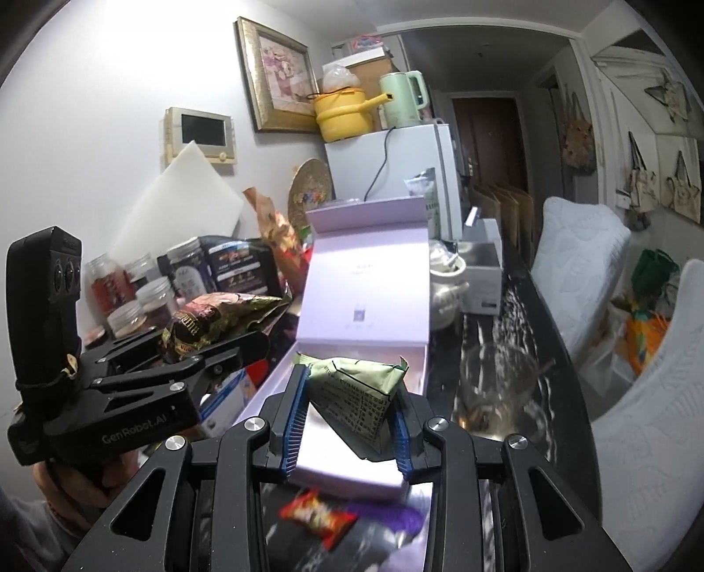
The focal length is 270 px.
**Question:** Does the camera see the point at 505,243 from a shorter distance than the point at 432,326?
**Answer:** no

**Question:** Seen from the camera, which is farther off, the point at 179,258 or the point at 429,425?
**Answer:** point at 179,258

**Question:** Measure the straight-line distance from the point at 179,258 to the point at 432,326. Use centimeters. Digits only.
**Answer:** 45.2

